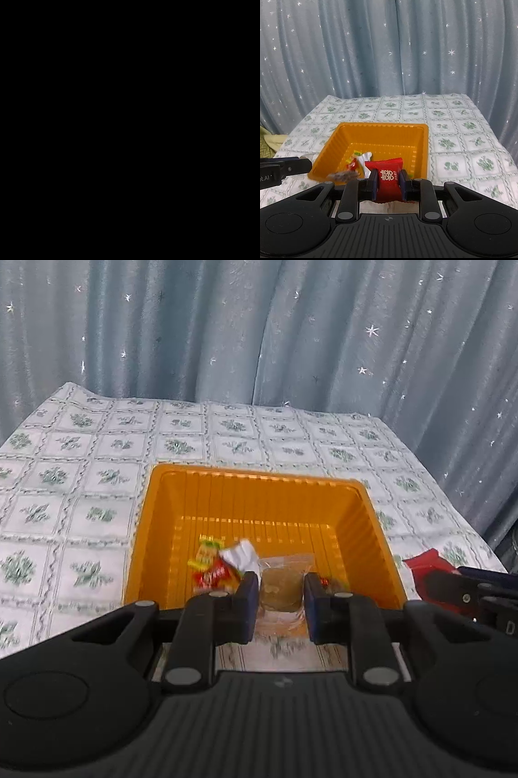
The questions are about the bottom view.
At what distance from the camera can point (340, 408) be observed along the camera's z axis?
0.79m

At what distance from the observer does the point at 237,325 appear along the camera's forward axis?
599 millimetres

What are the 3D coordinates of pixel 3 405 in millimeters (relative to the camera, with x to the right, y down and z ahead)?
(-628, -257, 612)

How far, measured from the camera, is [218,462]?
1.752ft

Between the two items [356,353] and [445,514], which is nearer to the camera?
[445,514]

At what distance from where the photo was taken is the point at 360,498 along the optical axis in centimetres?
41.9

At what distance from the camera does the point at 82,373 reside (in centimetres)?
61.7

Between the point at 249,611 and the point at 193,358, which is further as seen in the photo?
the point at 193,358

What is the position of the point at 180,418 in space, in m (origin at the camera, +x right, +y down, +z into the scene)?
(-0.156, -0.195, 0.629)

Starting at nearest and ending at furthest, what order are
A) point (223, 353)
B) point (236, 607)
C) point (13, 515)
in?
point (236, 607) < point (13, 515) < point (223, 353)

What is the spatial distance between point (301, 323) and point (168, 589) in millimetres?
623

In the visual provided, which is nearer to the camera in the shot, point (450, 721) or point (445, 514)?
point (450, 721)

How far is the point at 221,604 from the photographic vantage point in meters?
0.10

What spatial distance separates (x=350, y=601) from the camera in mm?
98

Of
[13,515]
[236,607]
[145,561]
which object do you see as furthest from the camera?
[13,515]

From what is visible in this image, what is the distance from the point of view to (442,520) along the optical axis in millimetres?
513

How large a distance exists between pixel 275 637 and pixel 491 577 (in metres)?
0.23

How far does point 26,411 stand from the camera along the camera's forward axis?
64.5 cm

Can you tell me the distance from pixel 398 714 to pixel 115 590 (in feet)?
1.14

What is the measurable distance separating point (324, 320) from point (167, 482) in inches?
21.60

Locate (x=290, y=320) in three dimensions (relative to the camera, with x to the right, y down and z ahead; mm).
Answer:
(61, -418, 626)

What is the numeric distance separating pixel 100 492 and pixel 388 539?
41.6 cm

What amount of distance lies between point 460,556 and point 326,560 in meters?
0.23
